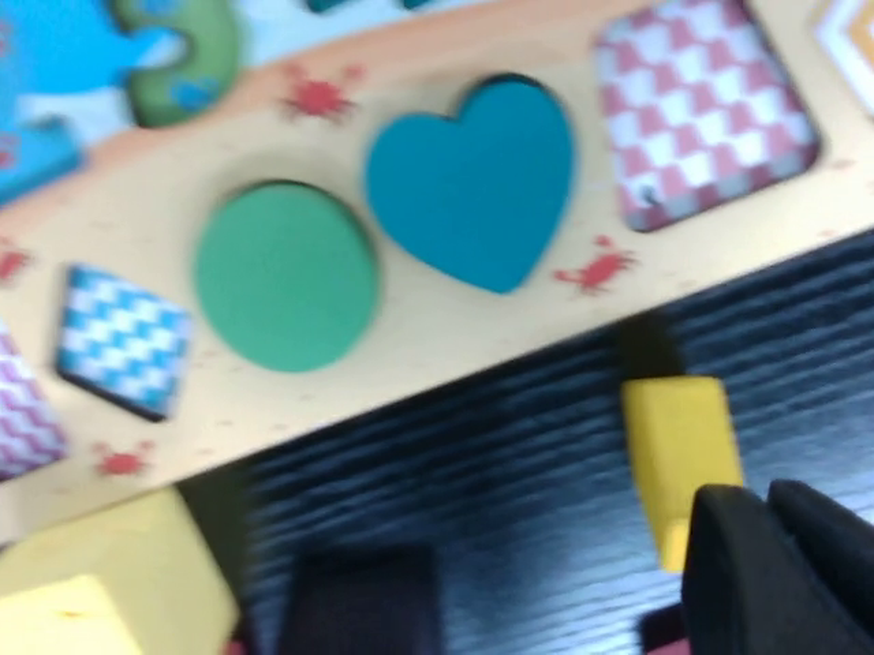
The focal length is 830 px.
width of the green circle located at [284, 277]: 0.033 m
object width the blue heart located at [474, 179]: 0.032 m
3D dist the blue heart located at [474, 179] to the green circle located at [284, 277]: 0.038 m
the green circle located at [284, 277] camera range: 0.147 m
